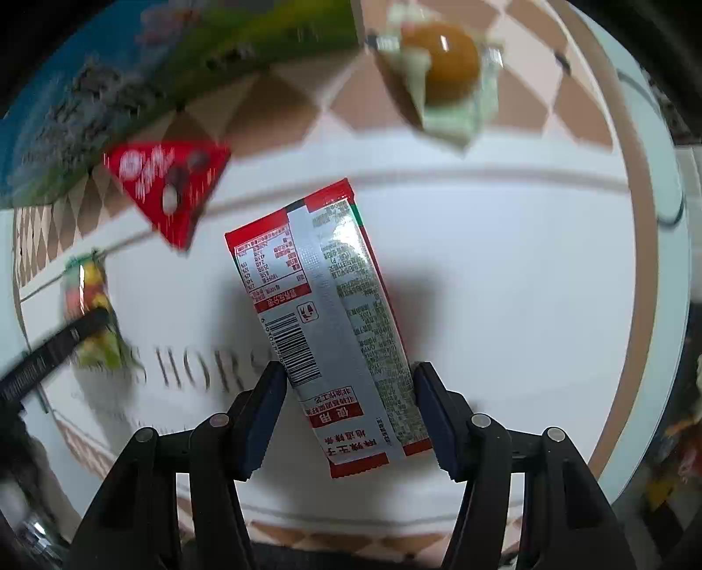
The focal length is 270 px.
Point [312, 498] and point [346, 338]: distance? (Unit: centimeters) Around 10.9 cm.
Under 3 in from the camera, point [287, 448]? No.
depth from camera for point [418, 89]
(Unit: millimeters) Depth: 78 mm.
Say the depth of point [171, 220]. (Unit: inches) About 4.1 in from the camera.
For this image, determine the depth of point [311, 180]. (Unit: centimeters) Looks like 9.4 cm.
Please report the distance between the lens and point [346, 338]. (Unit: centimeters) The depth is 9.7 cm.
